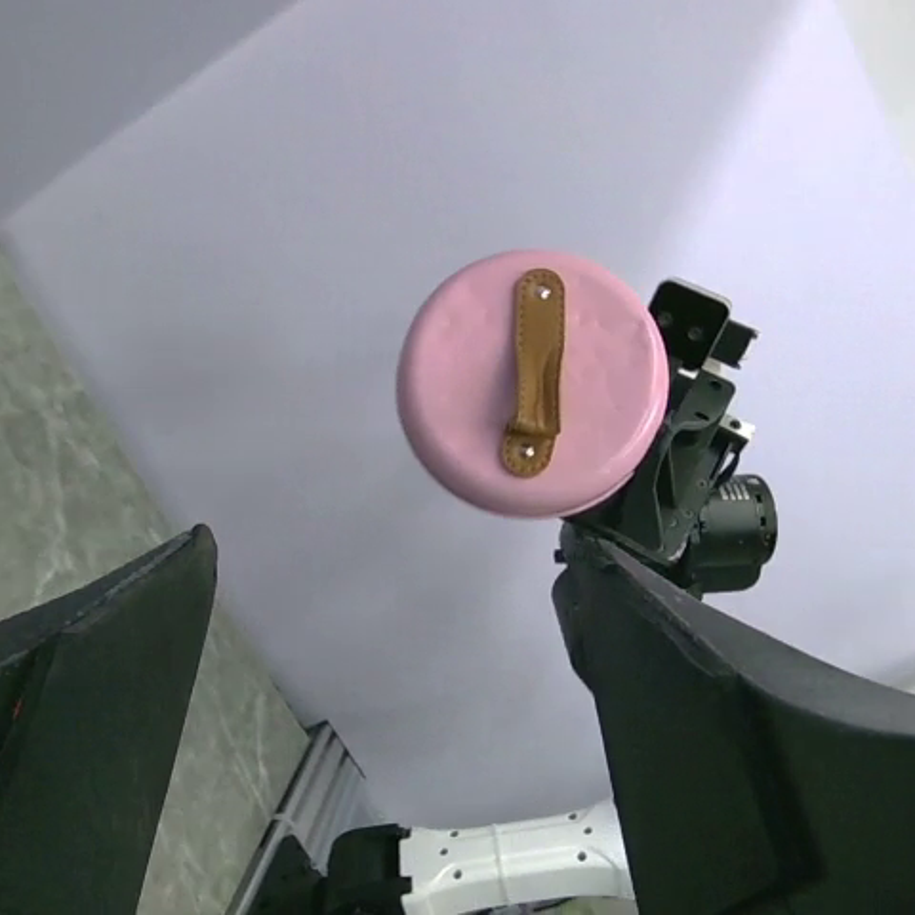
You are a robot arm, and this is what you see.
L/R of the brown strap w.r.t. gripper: right
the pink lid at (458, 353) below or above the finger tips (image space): above
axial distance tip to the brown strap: 0.102 m
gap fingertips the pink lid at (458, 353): 0.150 m
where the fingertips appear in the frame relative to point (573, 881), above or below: above
